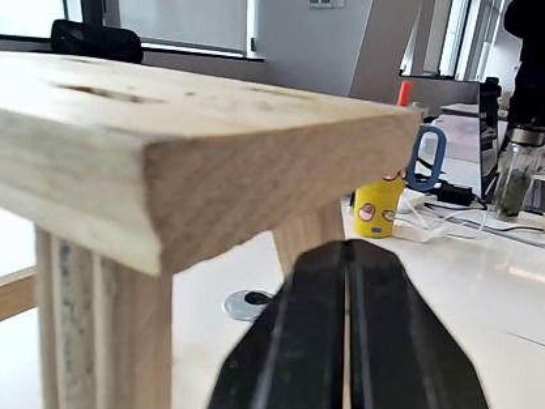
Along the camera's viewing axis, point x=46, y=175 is 82 millimetres out.
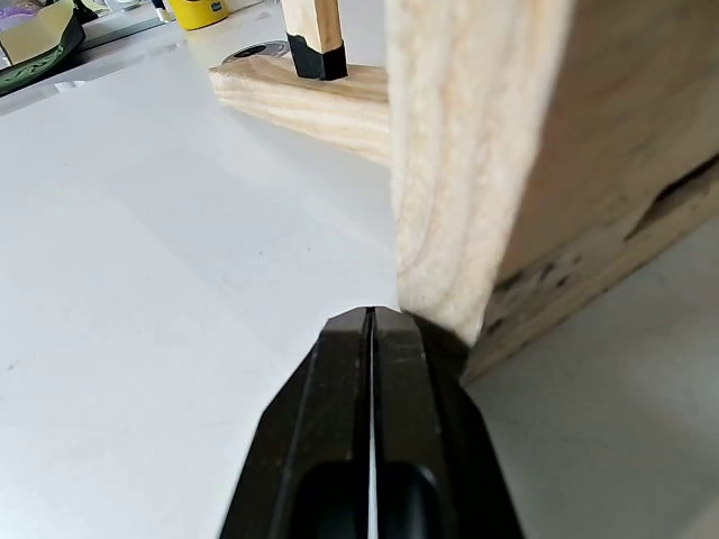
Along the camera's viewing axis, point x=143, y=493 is 82 millimetres out.
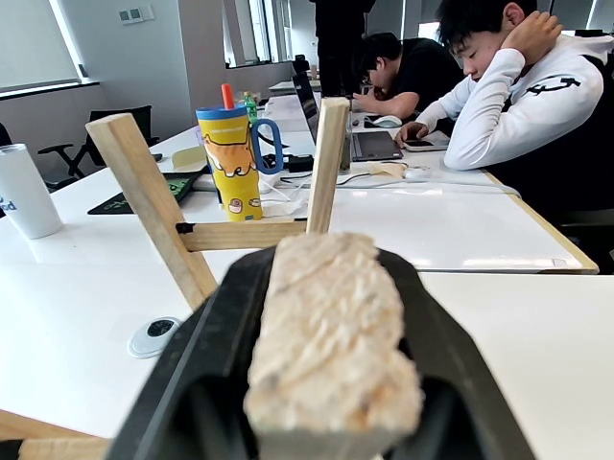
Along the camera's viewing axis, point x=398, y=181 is 698 millimetres out.
